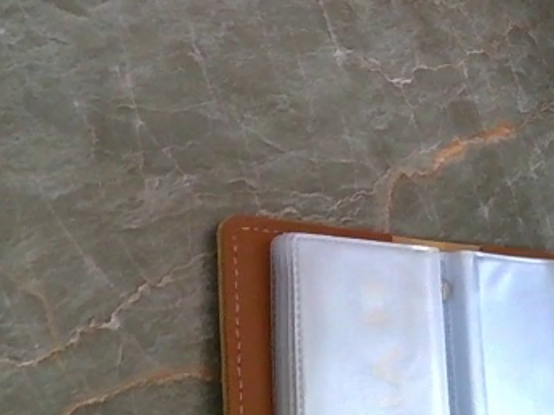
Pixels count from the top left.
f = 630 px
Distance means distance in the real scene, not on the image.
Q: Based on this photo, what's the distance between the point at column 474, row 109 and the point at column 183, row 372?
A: 15.0 centimeters
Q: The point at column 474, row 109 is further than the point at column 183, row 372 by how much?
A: 8.7 centimeters
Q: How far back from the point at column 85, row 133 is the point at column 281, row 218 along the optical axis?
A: 2.6 centimeters
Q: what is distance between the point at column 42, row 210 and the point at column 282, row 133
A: 6.9 centimeters
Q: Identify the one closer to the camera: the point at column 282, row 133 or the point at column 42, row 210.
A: the point at column 42, row 210
